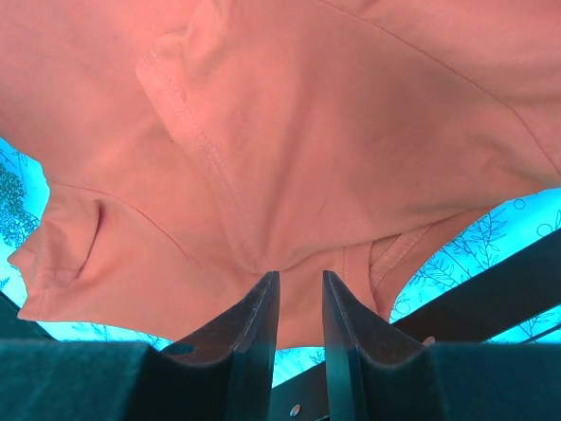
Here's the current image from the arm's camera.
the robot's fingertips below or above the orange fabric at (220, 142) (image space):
Below.
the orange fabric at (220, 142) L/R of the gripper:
Left.
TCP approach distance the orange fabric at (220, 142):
11 centimetres.
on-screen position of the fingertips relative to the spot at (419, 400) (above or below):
Above.
